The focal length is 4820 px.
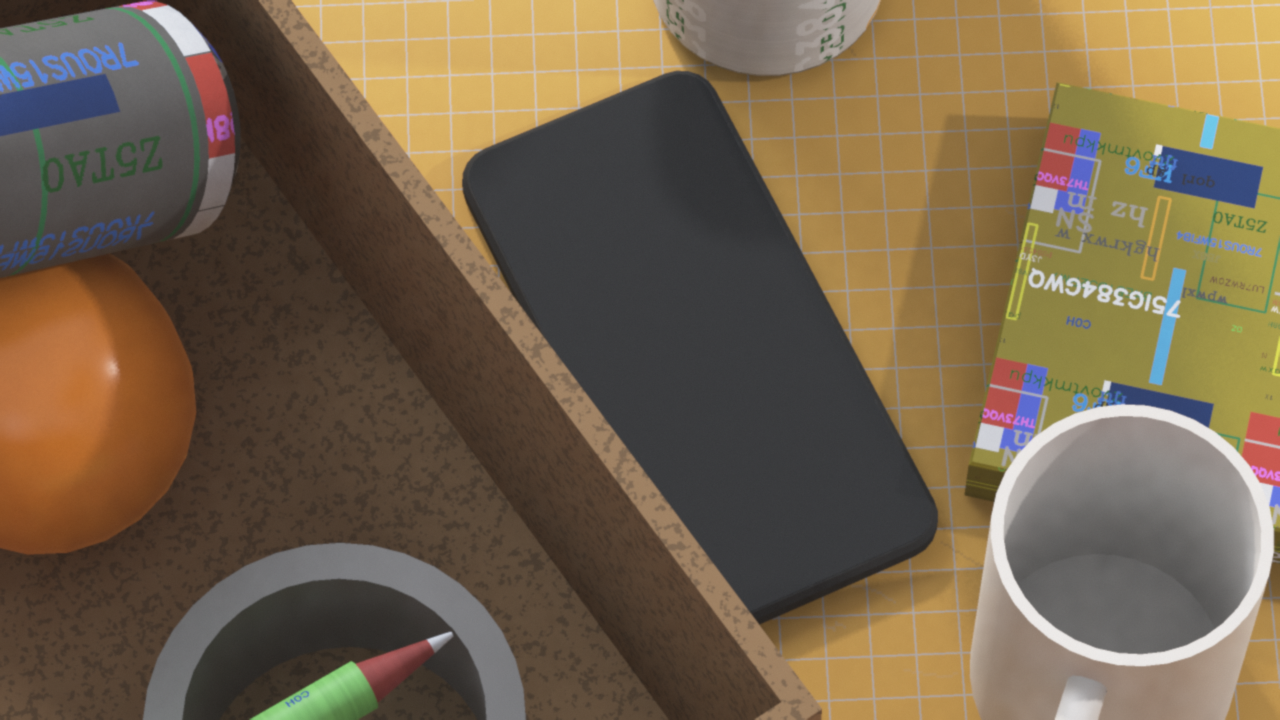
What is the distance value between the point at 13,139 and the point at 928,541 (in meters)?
0.269

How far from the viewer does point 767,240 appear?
4.274 feet

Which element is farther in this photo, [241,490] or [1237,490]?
[241,490]

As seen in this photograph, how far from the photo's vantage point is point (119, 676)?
1.258 meters

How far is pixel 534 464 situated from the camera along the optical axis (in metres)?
1.223

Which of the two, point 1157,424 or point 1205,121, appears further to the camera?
point 1205,121

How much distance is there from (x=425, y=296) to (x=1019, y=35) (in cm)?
20.8

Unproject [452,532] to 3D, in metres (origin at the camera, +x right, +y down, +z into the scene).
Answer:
(-0.050, 0.046, 1.274)

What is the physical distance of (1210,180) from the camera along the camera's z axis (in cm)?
129.4

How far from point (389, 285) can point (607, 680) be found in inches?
4.64

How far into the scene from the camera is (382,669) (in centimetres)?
119.7

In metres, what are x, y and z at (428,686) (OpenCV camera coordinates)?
(-0.055, 0.085, 1.256)

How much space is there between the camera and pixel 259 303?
130.2 centimetres

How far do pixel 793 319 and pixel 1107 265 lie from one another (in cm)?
8.5

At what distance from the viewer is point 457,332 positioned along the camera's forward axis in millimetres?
1217

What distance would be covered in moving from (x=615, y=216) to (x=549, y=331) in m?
0.039

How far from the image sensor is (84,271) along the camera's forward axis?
122.1cm

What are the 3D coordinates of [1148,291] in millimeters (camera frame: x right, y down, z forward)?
(135, -18, 1280)

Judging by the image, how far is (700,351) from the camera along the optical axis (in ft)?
4.230

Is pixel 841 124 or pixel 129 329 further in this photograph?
pixel 841 124

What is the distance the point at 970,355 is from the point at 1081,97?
0.251 ft
